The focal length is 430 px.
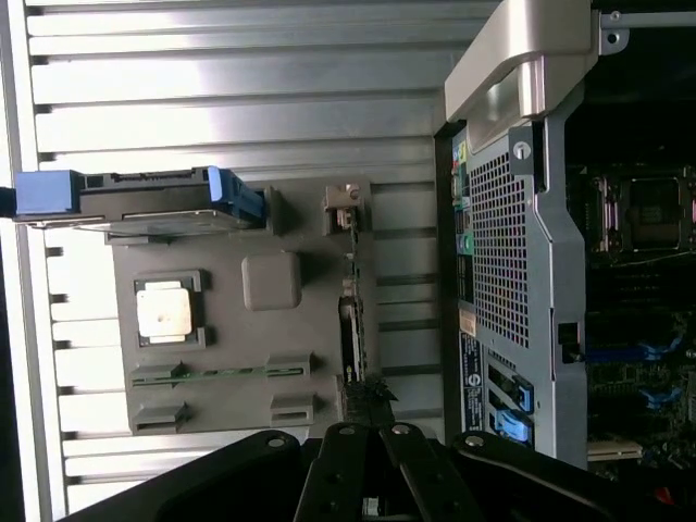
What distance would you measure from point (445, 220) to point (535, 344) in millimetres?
154

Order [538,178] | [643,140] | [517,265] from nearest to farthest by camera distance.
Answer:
[538,178], [517,265], [643,140]

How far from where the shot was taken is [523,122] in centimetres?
22.2

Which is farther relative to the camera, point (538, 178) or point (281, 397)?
point (281, 397)

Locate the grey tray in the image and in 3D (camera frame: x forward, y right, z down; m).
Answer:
[235, 337], at (0.361, -0.094, 0.060)

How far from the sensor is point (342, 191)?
0.241m

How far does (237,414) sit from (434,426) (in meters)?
0.172

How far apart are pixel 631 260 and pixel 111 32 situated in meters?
0.480

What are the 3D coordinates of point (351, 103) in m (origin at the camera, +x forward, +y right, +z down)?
(0.365, 0.004, -0.139)

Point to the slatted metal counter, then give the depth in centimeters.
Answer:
[219, 109], 36.2 centimeters

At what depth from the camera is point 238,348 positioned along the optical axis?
0.362 meters

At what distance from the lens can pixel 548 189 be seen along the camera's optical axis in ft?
0.711

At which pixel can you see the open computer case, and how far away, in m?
(500, 261), 0.265 m

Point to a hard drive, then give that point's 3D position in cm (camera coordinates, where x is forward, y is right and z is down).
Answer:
(152, 201), at (20.8, -9.5, -3.1)

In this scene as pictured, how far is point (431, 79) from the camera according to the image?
0.364m

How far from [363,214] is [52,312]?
283mm

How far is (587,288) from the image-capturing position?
35.6cm

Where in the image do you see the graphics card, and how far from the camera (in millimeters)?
(351, 317), 292 millimeters

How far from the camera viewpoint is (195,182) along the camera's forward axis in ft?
0.685

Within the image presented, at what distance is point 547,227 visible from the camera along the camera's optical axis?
20.9cm

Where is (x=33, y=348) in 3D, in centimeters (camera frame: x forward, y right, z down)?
(36.9, -27.3, 7.2)

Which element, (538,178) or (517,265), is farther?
(517,265)
